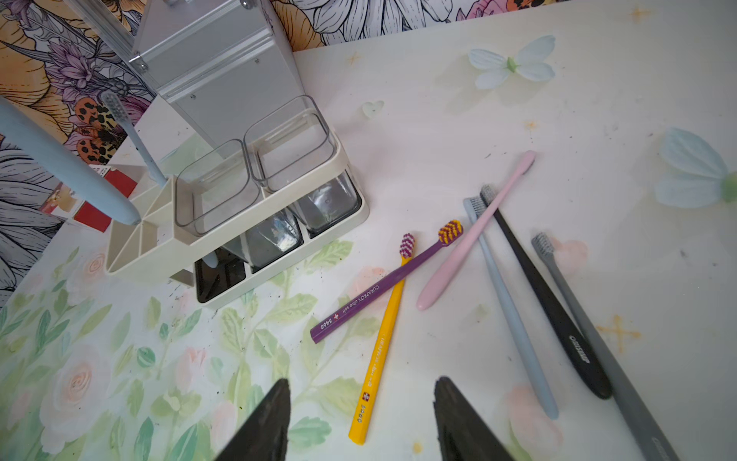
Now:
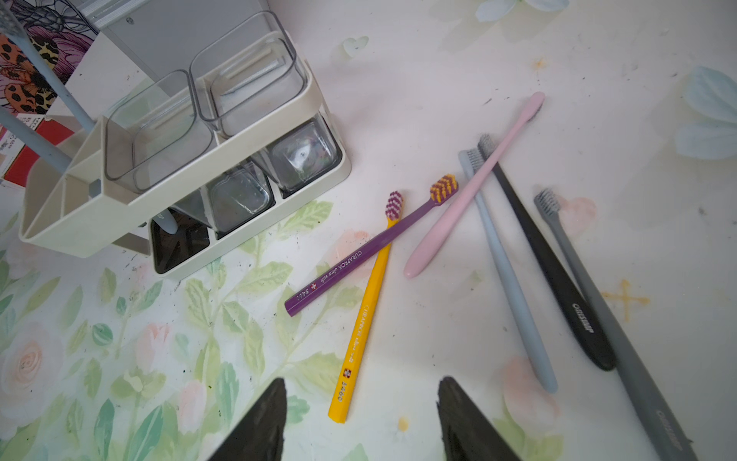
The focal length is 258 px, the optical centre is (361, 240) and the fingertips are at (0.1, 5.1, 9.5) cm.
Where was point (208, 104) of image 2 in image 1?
[256, 165]
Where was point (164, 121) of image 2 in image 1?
[218, 176]
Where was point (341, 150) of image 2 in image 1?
[360, 198]
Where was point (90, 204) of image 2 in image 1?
[162, 245]
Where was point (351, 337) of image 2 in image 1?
[369, 364]
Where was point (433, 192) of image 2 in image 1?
[441, 234]
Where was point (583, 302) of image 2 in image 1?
[580, 335]
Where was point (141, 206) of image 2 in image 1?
[200, 246]
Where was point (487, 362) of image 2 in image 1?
[494, 388]
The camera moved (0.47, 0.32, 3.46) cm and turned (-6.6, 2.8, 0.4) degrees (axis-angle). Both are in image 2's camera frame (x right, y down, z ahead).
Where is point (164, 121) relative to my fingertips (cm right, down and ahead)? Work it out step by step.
Match in image 1: (218, 176)
Lens distortion: small
Without the rotation = (218, 176) rotated by (6.6, -2.8, -0.4) degrees = (195, 142)
Disparity in x = 195 - 164 = 31 px
Pixels from centre = 195 - 361 = -166 px
Depth = (focal length × move right - pixels from centre × move ahead) / disparity = (258 × 0.47 - (-166) × 3.46) / 31 = (121.26 - (-574.36)) / 31 = 695.62 / 31 = 22.4 cm
Right of the camera ≈ -17.2 cm
Down from the camera ≈ -9.7 cm
From the fingertips = (right, down, depth) - fingertips = (-17.2, -9.7, 22.4) - (0.1, 5.1, 9.5) = (-17.3, -14.8, 12.9) cm
Would closing now pinch that exact spot? no
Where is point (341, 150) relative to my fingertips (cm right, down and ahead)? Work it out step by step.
Match in image 1: (360, 198)
Lens distortion: small, but non-square pixels can throw off triangulation
Depth ≈ 25.4 cm
Right of the camera ≈ -2.1 cm
Down from the camera ≈ -8.2 cm
From the fingertips = (right, down, depth) - fingertips = (-2.1, -8.2, 25.4) - (0.1, 5.1, 9.5) = (-2.2, -13.3, 15.9) cm
Would closing now pinch that exact spot? no
